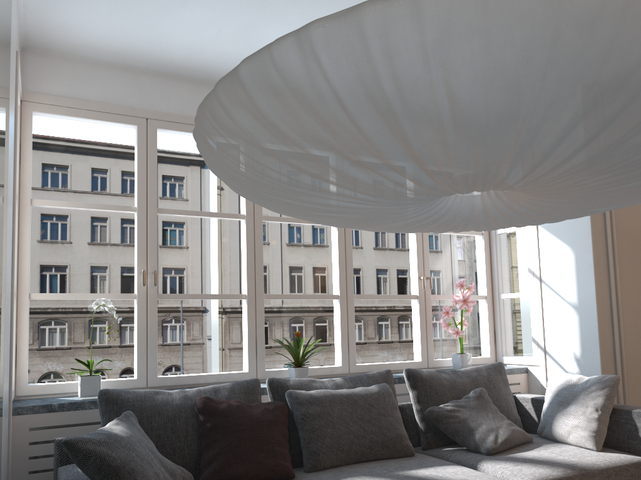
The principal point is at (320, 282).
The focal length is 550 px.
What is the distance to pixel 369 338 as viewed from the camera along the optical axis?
5249 cm

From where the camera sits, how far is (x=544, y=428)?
3365mm

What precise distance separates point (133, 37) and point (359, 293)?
5045 centimetres

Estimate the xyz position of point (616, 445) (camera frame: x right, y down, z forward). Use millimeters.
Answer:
(1687, 935, 3157)

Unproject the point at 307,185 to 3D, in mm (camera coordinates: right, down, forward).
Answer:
(-30, -222, 1275)

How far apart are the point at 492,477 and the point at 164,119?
277 cm

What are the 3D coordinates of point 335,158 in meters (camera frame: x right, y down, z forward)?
(0.03, -0.25, 1.12)

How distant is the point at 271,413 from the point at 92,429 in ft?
3.04

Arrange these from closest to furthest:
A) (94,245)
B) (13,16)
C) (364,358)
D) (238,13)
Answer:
(13,16), (238,13), (364,358), (94,245)

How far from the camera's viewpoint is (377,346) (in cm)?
5227

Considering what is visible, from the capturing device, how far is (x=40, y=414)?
2742 millimetres

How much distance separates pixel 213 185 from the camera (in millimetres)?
28567

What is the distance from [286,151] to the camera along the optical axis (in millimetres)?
1138

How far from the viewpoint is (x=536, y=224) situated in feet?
5.71

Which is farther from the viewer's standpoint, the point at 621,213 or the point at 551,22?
the point at 621,213

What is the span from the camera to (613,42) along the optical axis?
810 mm

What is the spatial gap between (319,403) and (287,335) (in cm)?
5081

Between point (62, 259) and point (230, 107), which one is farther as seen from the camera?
point (62, 259)

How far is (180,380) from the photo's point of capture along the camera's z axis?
133 inches

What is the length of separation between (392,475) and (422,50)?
2.20 m

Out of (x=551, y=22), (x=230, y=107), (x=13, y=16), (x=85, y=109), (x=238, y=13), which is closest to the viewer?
(x=551, y=22)

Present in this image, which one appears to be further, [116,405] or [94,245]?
[94,245]

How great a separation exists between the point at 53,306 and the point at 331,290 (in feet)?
90.3
